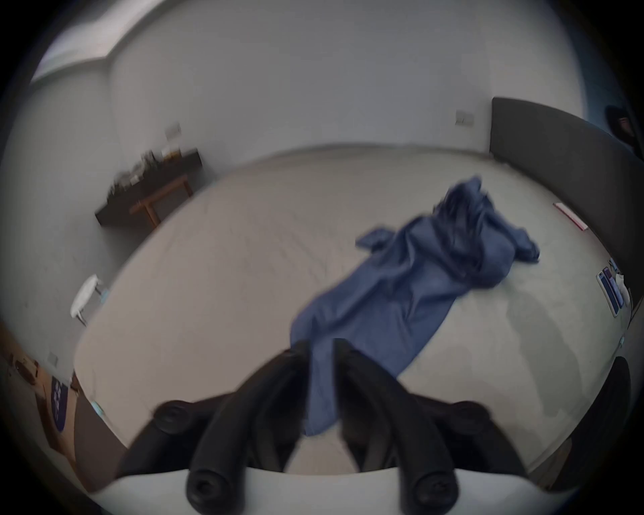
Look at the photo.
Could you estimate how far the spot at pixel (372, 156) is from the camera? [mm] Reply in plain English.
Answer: Depth: 843 mm.
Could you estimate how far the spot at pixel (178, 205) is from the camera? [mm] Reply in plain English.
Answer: Depth: 1324 mm.
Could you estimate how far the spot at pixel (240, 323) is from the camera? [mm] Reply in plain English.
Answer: Depth: 248 mm.
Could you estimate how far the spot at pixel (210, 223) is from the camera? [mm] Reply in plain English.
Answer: Depth: 520 mm.
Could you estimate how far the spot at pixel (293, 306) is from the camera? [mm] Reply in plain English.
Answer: Depth: 260 mm.
